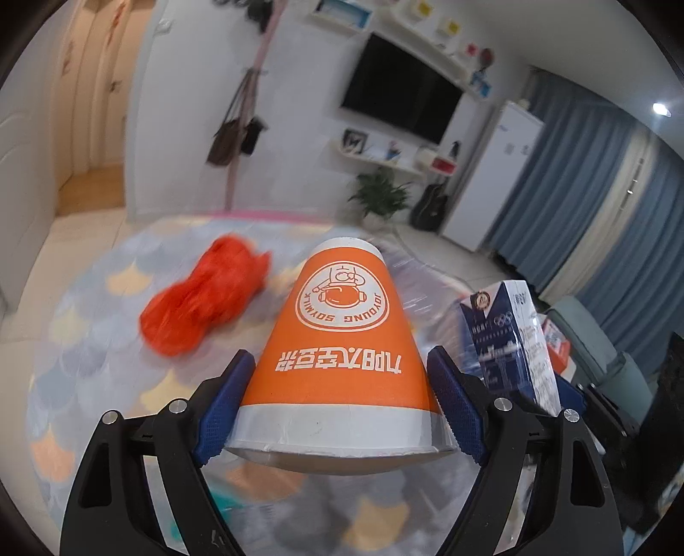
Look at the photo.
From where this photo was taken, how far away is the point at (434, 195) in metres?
around 2.46 m
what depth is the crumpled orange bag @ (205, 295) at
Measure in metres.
around 0.20 m
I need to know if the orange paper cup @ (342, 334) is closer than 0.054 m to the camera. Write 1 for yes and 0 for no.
0
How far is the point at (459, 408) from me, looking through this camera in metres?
around 0.08 m
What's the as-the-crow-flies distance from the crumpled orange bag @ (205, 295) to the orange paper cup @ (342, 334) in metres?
around 0.15 m
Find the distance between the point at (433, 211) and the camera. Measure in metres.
around 2.57 m
